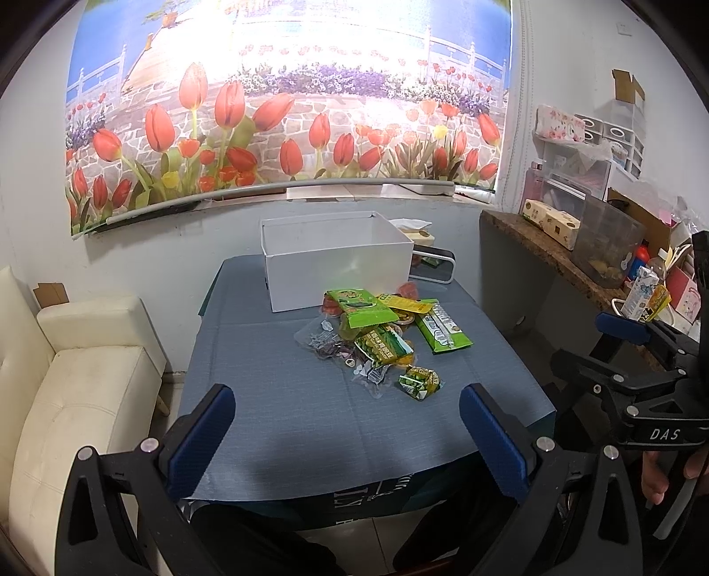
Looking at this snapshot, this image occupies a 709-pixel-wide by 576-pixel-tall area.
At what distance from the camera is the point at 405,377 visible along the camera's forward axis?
361mm

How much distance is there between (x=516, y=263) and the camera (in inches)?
40.73

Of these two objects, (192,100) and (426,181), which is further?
(426,181)

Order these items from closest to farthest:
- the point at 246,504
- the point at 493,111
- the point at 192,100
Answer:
the point at 246,504 < the point at 192,100 < the point at 493,111

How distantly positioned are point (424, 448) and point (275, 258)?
0.371 meters

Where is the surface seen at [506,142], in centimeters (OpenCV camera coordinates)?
(56.2, -58.9, 72.4)

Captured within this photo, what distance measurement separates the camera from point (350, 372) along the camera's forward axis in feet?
1.322

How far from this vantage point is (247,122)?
533 millimetres

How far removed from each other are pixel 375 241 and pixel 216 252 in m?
0.472

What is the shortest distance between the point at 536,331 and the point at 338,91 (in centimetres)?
156.0

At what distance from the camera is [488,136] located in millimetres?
726

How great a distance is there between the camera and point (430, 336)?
0.458 metres

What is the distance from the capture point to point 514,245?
971mm

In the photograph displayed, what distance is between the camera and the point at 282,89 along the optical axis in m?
0.503

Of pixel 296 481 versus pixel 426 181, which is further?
pixel 426 181

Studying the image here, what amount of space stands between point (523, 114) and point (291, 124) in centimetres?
78.9

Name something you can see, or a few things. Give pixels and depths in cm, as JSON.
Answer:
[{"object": "snack packets", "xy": [381, 332], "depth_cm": 41.3}, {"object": "apparently empty white box", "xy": [337, 262], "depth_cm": 48.9}, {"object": "blue table", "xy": [275, 399], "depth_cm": 35.6}]

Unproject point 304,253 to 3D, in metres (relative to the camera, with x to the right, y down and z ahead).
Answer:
(-0.077, -0.091, 0.458)
